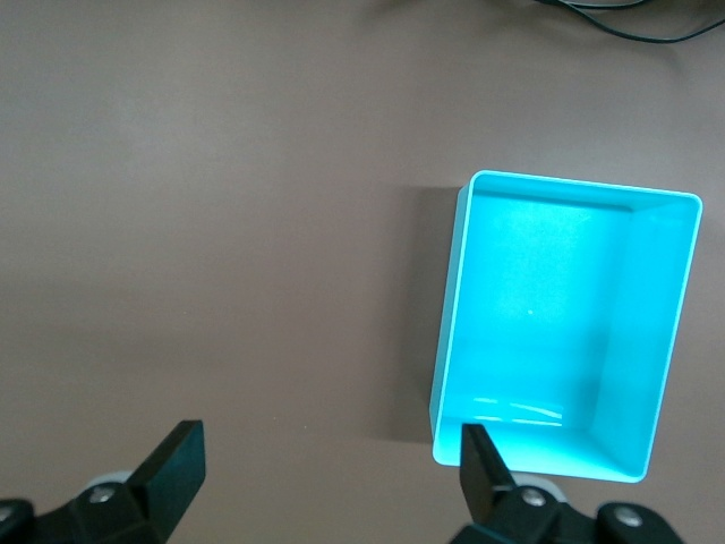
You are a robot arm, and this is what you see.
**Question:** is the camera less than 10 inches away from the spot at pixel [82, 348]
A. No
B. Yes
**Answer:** A. No

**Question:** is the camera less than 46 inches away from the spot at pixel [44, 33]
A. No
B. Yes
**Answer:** B. Yes

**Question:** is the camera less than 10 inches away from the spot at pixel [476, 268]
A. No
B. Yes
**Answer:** A. No

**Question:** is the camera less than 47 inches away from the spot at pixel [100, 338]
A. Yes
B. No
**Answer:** A. Yes

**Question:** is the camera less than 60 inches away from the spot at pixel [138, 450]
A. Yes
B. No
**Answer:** A. Yes

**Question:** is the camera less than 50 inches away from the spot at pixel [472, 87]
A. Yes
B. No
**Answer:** A. Yes

